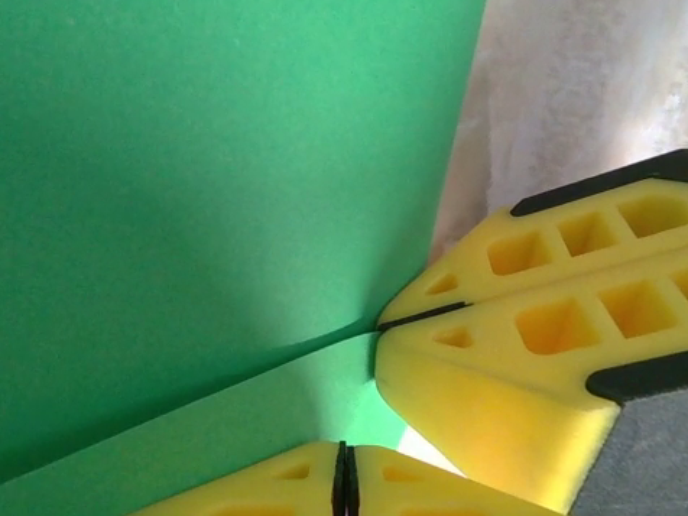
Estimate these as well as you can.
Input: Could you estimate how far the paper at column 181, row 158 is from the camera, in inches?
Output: 2.5 inches
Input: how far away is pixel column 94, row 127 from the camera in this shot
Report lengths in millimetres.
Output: 55 millimetres
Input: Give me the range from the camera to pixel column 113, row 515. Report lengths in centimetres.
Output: 6.6 centimetres
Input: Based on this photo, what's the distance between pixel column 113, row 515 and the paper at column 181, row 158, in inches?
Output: 1.7 inches
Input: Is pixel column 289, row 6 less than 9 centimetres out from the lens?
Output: yes
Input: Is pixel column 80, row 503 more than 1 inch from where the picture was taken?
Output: yes
